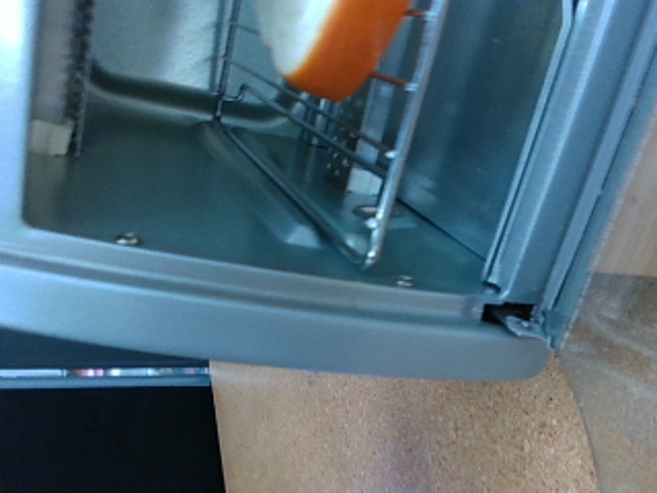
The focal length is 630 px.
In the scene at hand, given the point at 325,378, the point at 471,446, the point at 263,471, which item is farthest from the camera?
the point at 263,471

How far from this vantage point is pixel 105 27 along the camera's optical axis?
341 mm

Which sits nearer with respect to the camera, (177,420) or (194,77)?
(194,77)

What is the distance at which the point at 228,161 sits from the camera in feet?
0.92

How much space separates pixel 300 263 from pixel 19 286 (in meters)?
0.07

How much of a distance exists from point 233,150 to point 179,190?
0.257 feet

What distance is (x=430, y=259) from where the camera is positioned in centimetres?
21.6

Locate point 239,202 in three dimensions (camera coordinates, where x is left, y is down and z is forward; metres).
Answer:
(0.036, -0.015, 0.223)

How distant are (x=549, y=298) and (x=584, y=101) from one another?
6.1 centimetres

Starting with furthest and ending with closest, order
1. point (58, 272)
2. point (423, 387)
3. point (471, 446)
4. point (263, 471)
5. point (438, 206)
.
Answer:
point (263, 471) > point (423, 387) > point (471, 446) > point (438, 206) > point (58, 272)

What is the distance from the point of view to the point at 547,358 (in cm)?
20.4

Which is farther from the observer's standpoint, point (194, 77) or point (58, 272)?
point (194, 77)

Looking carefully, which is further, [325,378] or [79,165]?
[325,378]

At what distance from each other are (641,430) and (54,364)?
648 millimetres

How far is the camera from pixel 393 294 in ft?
0.60

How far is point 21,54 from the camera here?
0.470ft

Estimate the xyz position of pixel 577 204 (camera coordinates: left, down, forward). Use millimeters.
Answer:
(-72, -12, 190)

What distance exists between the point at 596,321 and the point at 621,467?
0.06 metres

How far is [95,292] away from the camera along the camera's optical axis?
15.7 centimetres

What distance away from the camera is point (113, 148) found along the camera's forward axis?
25.8 centimetres

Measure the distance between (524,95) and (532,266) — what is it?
0.06 meters

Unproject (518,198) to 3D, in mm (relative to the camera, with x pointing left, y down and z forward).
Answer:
(-55, -15, 194)

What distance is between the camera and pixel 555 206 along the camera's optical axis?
190 mm
